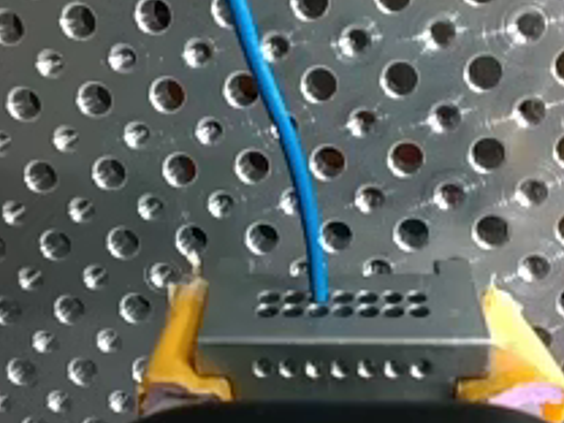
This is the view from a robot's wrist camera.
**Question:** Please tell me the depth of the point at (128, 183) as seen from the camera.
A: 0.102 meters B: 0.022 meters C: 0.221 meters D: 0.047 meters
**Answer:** C

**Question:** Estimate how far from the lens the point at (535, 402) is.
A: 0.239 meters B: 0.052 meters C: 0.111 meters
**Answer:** C

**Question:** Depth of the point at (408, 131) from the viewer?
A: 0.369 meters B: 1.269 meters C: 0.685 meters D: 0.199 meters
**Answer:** D

